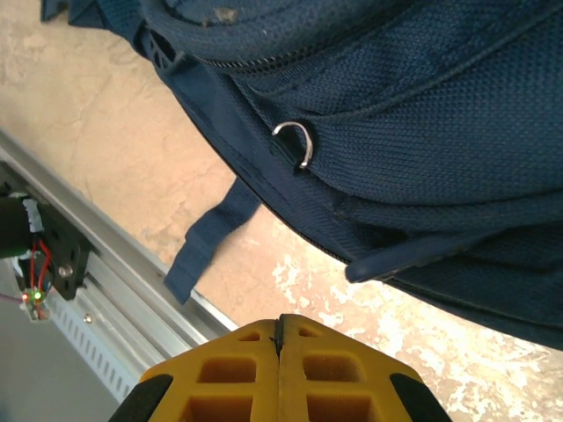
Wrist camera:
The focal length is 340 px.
Please tell me whether point (34, 87) or point (518, 382) is farther from the camera.

Point (34, 87).

Let me know the depth of point (100, 262). Measure in centimeters. Round it.

Around 32cm.

what is distance of point (258, 260) to the camera
Measure in centimeters. Round it.

Around 22cm.

What's the depth to point (175, 101)? Measure in centimeters. Round it.

Around 24cm.

